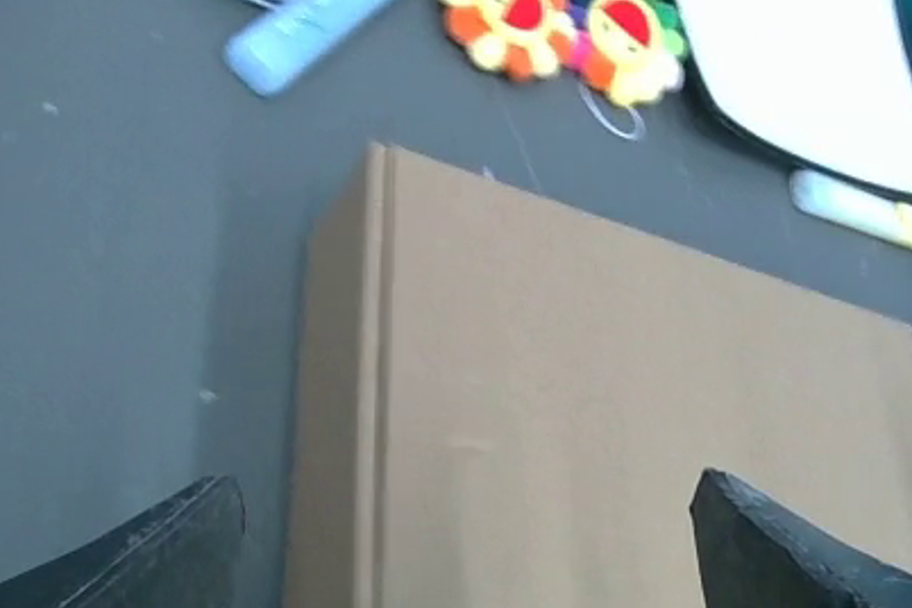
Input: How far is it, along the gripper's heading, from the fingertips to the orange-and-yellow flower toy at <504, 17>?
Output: Roughly 0.286m
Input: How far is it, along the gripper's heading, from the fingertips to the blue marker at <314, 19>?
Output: Roughly 0.236m
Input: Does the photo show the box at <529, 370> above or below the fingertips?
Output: Above
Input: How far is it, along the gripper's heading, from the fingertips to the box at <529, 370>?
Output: Roughly 0.091m
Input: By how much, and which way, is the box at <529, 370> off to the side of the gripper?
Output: 0.019m right
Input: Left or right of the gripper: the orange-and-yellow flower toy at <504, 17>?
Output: Right
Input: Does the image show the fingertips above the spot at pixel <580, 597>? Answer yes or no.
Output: Yes
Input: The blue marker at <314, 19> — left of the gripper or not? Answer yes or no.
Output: Yes
